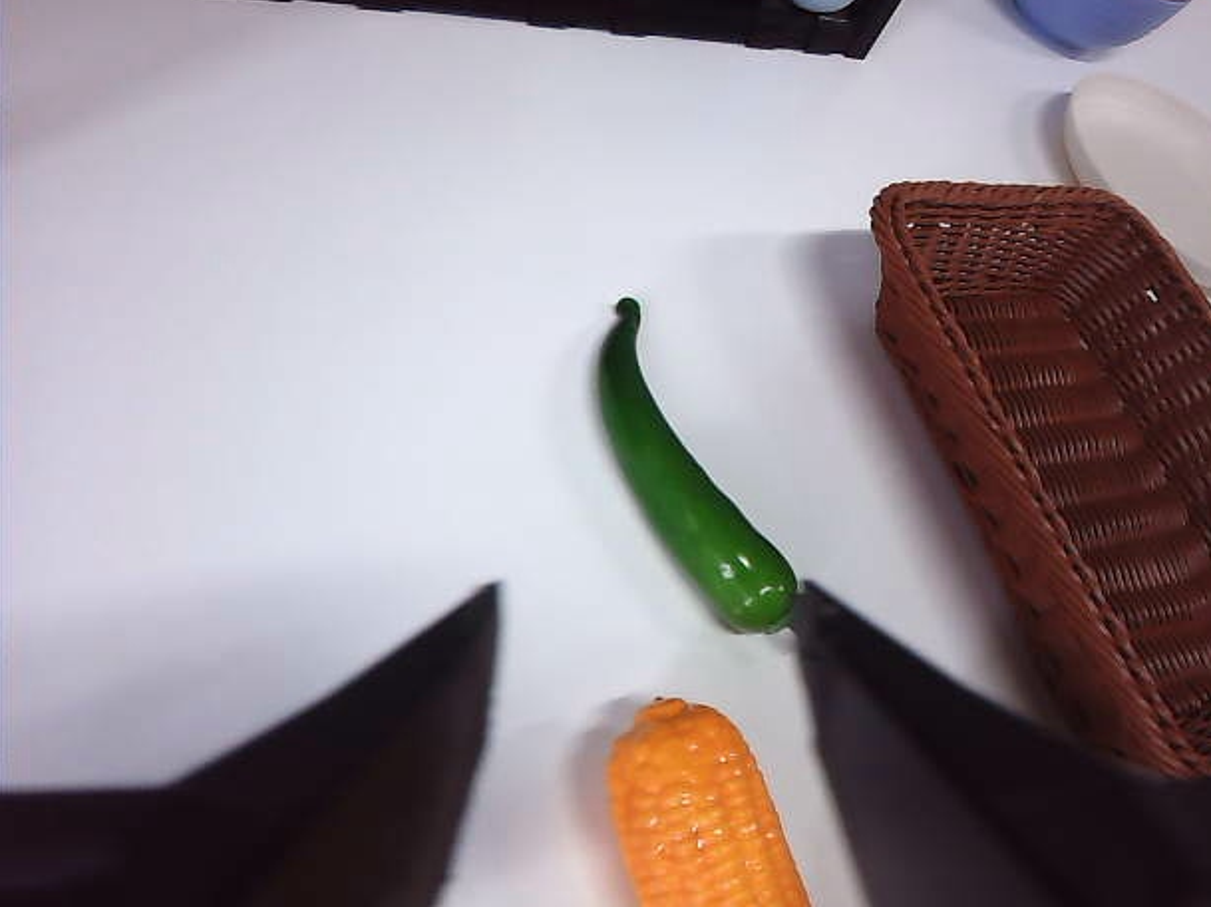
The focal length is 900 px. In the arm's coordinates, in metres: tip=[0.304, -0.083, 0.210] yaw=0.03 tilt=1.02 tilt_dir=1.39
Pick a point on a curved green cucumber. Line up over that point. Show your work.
Curved green cucumber: at (679, 482)
Spot straight below the gripper: (448, 865)
Gap right in the image ≈ 0.067 m
Gap up in the image ≈ 0.131 m
Image right, in the arm's axes = (cos(yaw), sin(yaw)) = (cos(0.03), sin(0.03)) = (1.000, 0.030)
Image up, in the arm's axes = (-sin(yaw), cos(yaw)) = (-0.030, 1.000)
Move = gap right × image right + gap up × image up = 0.067 × (1.000, 0.030) + 0.131 × (-0.030, 1.000) = (0.063, 0.133) m
Goal = tip + move = (0.304, -0.083) + (0.063, 0.133) = (0.367, 0.050) m
Length of the move = √(0.063² + 0.133²) = 0.147 m
Lined up before the move (within 0.02 m)? 0.147 ≥ 0.02, so no
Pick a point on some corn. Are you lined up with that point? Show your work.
Corn: at (698, 806)
Spot straight below the gripper: (448, 865)
Gap right in the image ≈ 0.061 m
Gap up in the image ≈ 0.008 m
Image right, in the arm's axes = (cos(yaw), sin(yaw)) = (cos(0.03), sin(0.03)) = (1.000, 0.030)
Image up, in the arm's axes = (-sin(yaw), cos(yaw)) = (-0.030, 1.000)
Move = gap right × image right + gap up × image up = 0.061 × (1.000, 0.030) + 0.008 × (-0.030, 1.000) = (0.061, 0.010) m
Goal = tip + move = (0.304, -0.083) + (0.061, 0.010) = (0.365, -0.073) m
Length of the move = √(0.061² + 0.010²) = 0.062 m
Lined up (within 0.02 m)? 0.062 ≥ 0.02, so no
